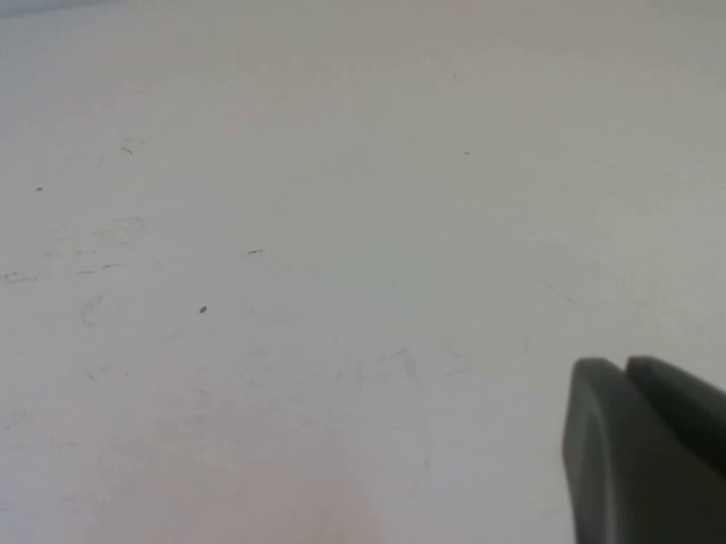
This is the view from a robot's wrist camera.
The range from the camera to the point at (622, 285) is 13 in.
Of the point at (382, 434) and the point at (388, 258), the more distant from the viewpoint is the point at (388, 258).
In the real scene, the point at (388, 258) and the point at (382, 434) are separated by 4 in, point to point.
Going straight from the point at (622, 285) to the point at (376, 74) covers 11 in.
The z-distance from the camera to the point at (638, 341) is 12 in.
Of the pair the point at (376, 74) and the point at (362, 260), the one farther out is the point at (376, 74).
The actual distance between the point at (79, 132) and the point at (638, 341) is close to 16 in.
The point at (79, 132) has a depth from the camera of 19 in.
